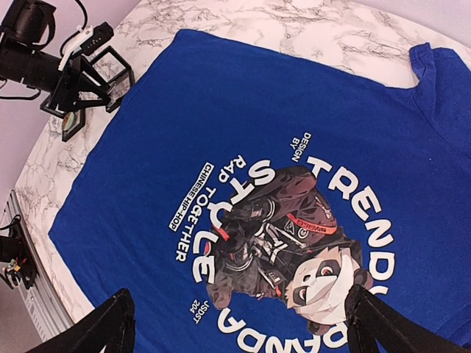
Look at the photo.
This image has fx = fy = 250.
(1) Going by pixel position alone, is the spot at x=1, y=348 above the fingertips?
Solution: No
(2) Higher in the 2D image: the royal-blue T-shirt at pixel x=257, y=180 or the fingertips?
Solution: The royal-blue T-shirt at pixel x=257, y=180
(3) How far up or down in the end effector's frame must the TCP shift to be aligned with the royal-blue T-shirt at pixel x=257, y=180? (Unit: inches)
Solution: 1.3 in down
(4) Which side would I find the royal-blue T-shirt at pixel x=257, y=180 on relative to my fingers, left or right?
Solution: Right
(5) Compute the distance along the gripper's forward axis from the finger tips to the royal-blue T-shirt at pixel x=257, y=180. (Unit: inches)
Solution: 7.3 in
